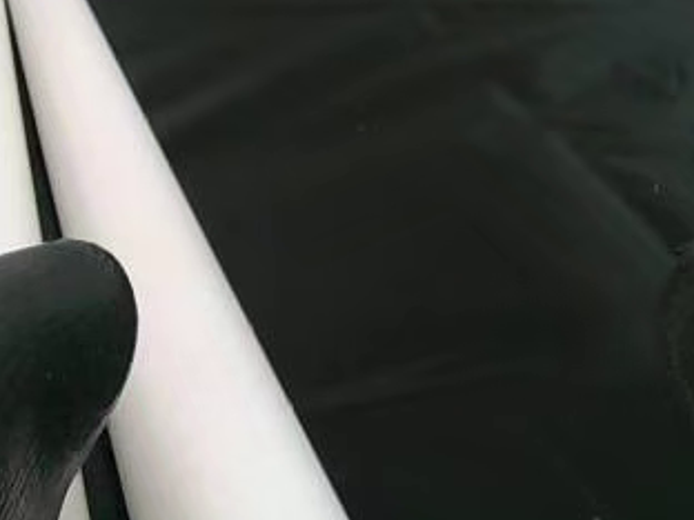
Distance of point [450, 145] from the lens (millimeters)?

322 mm

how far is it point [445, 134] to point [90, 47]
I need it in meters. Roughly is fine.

0.13 m

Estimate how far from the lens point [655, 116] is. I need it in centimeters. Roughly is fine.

37 cm

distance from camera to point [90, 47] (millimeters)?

292 mm

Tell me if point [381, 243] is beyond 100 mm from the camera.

yes

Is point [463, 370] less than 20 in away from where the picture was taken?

yes

